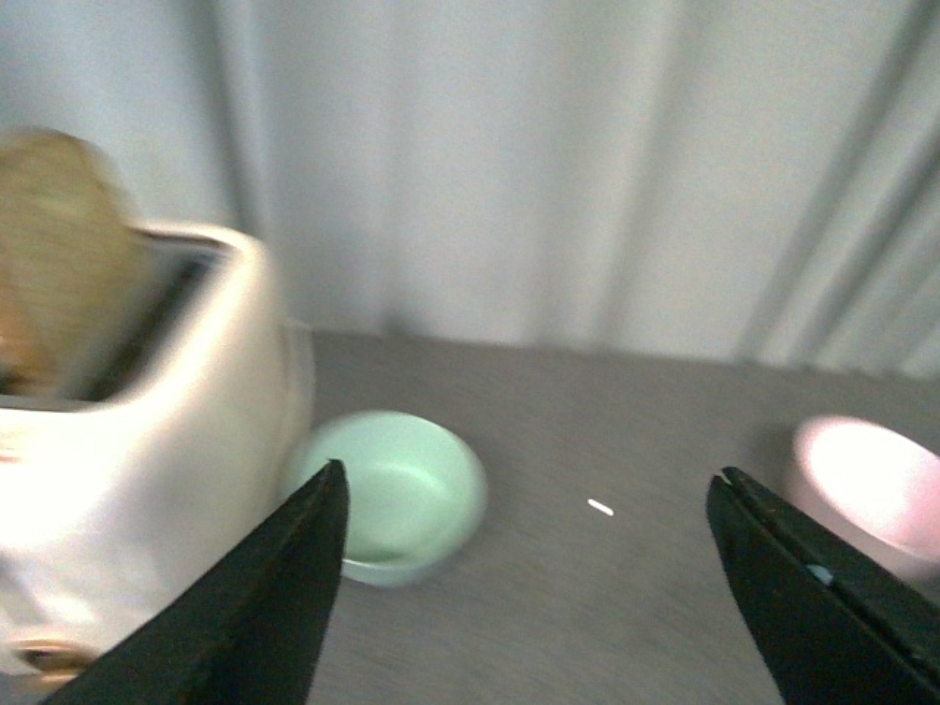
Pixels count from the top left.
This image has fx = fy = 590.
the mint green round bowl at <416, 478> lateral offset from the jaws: left 4.7 cm
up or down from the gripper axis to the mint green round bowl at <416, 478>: down
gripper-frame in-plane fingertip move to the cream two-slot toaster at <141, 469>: left 13.8 cm / down 8.3 cm
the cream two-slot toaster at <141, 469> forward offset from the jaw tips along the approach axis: 10.1 cm
